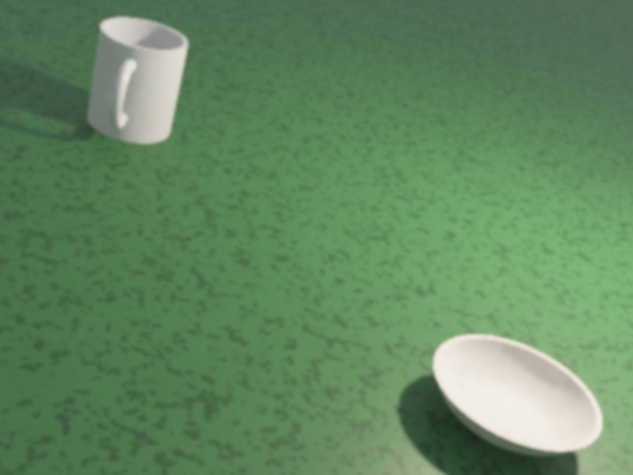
(1) The mug at x=136, y=81 is how far from the surface at x=592, y=418? In cm, please.
Solution: 46.6 centimeters
(2) What's the distance to the bowl at x=516, y=395 from the camera position? In cm, please.
Solution: 63.5 centimeters
(3) From the camera, how far is the surface at x=142, y=222? In cm, please.
Solution: 70.5 centimeters
(4) Can you measure the bowl at x=516, y=395 to the surface at x=118, y=28? In cm, please.
Solution: 48.5 centimeters
(5) What is the distance between the camera and the surface at x=118, y=28? In cm, please.
Solution: 83.5 centimeters
